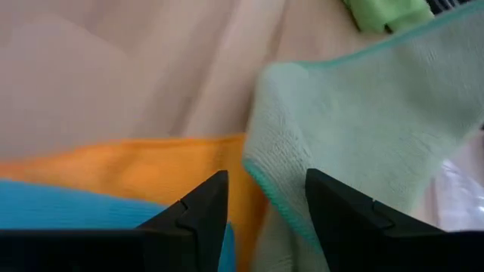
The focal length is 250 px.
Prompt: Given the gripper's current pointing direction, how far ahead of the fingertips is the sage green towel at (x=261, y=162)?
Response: That'd be 7mm.

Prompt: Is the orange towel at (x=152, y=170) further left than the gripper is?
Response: yes

